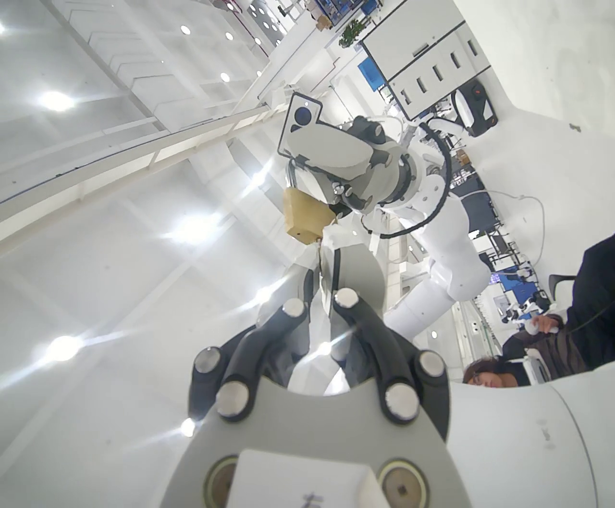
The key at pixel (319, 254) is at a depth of 0.14m.
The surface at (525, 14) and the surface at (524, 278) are 5.20m apart.
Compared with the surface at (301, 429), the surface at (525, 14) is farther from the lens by 0.18m.
